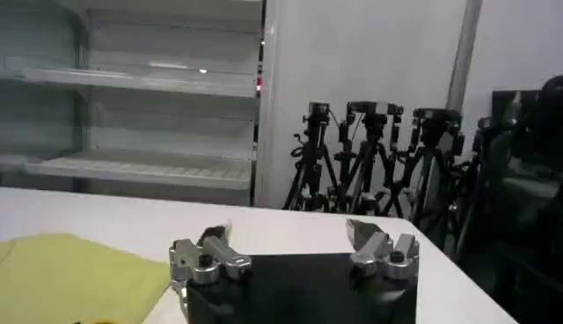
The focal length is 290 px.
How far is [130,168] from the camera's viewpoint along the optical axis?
121.2 cm

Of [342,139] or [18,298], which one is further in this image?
[342,139]

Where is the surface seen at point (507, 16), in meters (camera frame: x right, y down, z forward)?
(1.230, -0.836, 1.597)

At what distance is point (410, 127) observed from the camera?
168.0 cm

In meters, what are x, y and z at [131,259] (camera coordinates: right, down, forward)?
(-0.239, 0.142, 0.450)

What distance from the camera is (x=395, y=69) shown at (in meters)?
1.640

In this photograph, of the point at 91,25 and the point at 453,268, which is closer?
the point at 453,268

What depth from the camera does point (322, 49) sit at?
1598mm

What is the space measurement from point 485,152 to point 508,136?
11.6 cm

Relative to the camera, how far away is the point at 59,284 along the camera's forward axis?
37.6 cm

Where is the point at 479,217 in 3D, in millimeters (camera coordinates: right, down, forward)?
(867, 219, 1285)

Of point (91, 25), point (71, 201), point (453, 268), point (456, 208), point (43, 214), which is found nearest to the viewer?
point (453, 268)

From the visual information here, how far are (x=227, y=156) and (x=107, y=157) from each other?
56.0 centimetres

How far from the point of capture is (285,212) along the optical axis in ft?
2.308

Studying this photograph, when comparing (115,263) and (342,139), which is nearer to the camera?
(115,263)

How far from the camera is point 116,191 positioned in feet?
4.961

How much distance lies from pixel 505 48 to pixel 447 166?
37.79 inches

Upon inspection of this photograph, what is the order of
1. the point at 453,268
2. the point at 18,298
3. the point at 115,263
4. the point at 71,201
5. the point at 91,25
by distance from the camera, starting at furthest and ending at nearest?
the point at 91,25 > the point at 71,201 > the point at 453,268 > the point at 115,263 > the point at 18,298

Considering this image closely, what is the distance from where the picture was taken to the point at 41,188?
1260 millimetres

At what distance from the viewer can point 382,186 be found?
1.452m

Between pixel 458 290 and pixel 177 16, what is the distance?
1509mm

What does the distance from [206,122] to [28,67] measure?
72.7 centimetres

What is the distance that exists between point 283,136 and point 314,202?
0.574m
